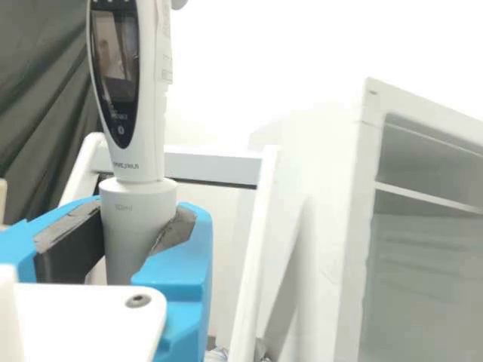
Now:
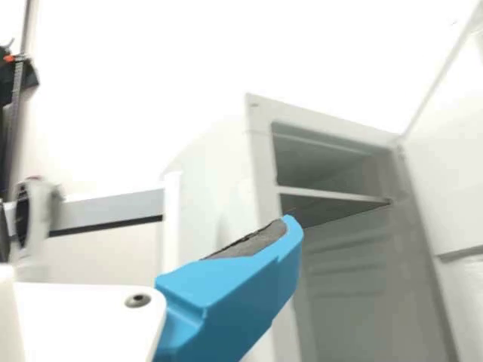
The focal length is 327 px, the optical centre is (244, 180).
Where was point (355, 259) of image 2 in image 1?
[432, 260]
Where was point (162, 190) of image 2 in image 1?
[260, 160]
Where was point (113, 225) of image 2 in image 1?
[212, 182]
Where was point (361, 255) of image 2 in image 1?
[439, 258]
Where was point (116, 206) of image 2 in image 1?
[217, 166]
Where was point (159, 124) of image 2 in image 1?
[257, 74]
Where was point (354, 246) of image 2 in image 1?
[434, 248]
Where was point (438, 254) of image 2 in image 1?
out of view
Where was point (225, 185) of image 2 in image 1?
[319, 167]
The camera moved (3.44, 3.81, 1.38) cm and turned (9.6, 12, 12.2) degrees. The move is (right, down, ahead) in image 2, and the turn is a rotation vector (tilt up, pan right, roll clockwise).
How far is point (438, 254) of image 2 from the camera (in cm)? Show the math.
In image 1: out of view, so can't triangulate
Depth ≈ 49.9 cm
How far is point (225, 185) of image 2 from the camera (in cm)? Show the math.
In image 1: (319, 167)
Lens distortion: small
Without the rotation = (319, 167) rotated by (-9.6, -12, -12.2) degrees = (251, 213)
Disparity in y = 213 − 185 = 28 px
Pixels from centre = 213 − 180 = 33 px
Depth = (focal length × move down − pixels from centre × move ahead) ÷ disparity = (327 × 3.81 − 33 × 1.38) ÷ 28 = (1245.87 − 45.54) ÷ 28 = 1200.33 ÷ 28 = 42.9 cm
